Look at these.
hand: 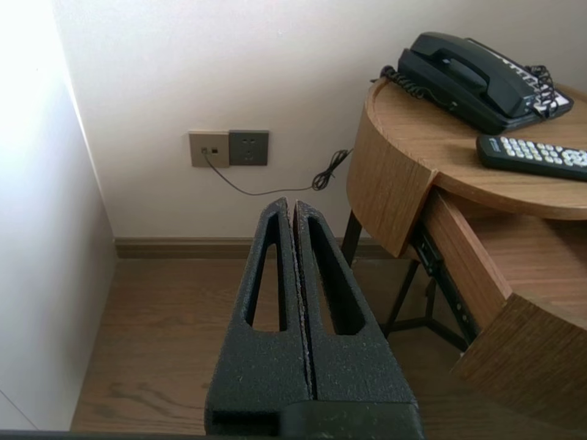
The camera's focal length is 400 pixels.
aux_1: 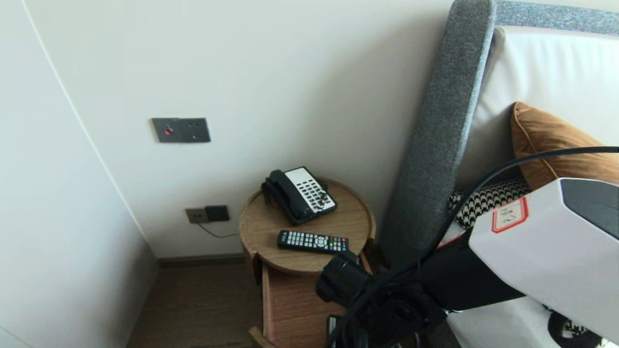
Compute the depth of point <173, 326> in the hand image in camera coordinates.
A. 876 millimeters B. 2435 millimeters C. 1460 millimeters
A

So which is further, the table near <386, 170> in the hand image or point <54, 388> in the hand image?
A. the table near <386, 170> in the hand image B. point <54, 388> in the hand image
B

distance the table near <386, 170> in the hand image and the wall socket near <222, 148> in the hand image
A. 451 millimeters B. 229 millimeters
A

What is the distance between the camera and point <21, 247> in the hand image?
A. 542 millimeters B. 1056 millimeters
A

